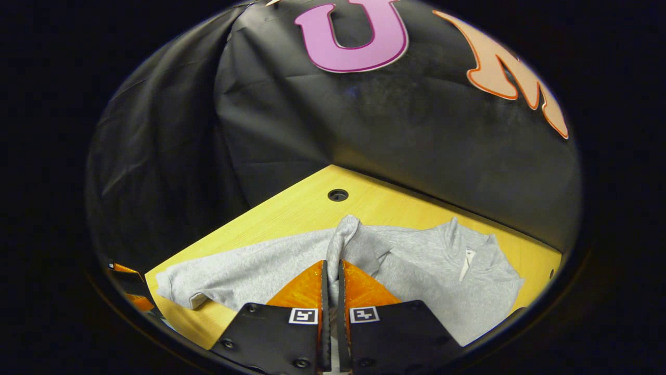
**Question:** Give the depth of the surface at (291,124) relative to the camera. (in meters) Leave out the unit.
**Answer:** 0.493

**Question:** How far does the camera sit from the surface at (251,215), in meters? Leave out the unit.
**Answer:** 0.375

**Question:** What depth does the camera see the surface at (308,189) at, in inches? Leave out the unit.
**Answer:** 17.8

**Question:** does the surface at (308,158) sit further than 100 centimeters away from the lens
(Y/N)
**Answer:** N

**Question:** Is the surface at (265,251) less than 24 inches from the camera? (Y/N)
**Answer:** Y

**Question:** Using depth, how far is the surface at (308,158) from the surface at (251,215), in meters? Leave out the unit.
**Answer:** 0.285

